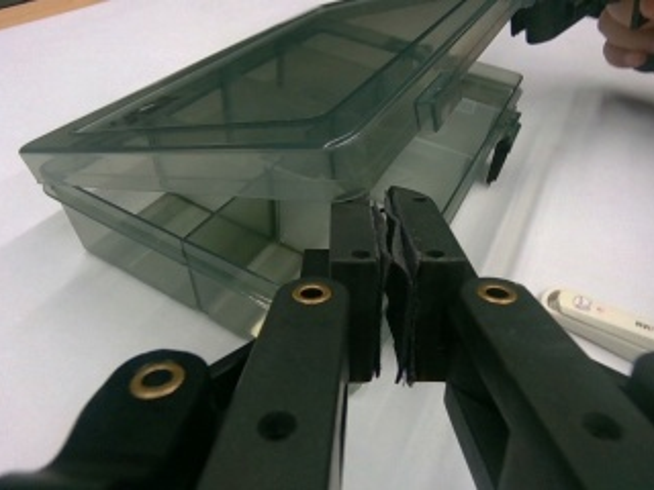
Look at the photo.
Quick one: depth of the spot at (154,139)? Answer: 139 millimetres or so.
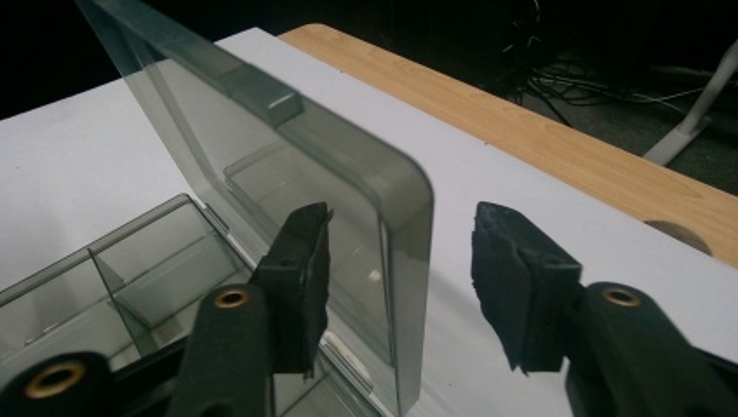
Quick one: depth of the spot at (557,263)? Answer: 71 millimetres or so.
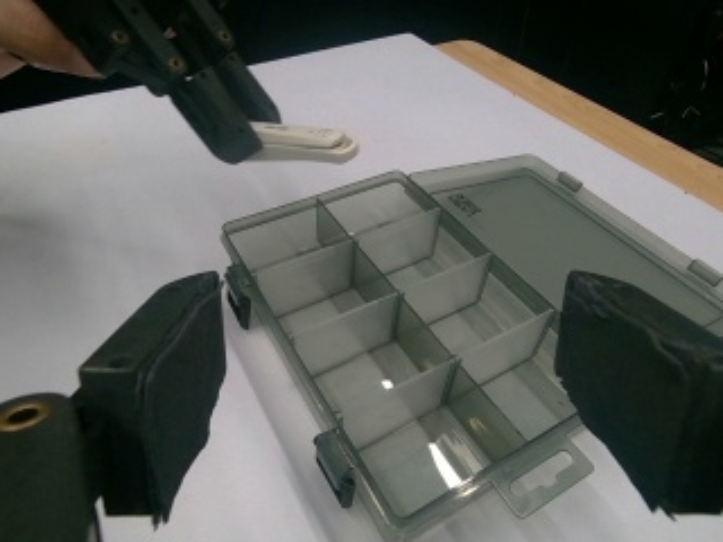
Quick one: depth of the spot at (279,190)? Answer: 389 millimetres or so.
